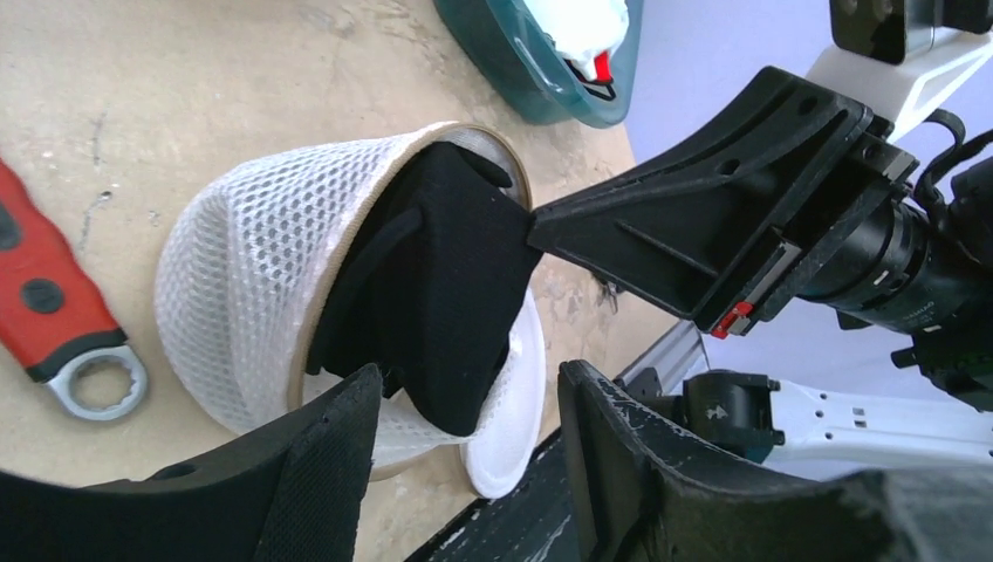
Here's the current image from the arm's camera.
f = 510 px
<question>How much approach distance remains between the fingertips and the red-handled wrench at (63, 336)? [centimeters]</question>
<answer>4</answer>
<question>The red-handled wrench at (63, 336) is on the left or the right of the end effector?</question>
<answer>left</answer>
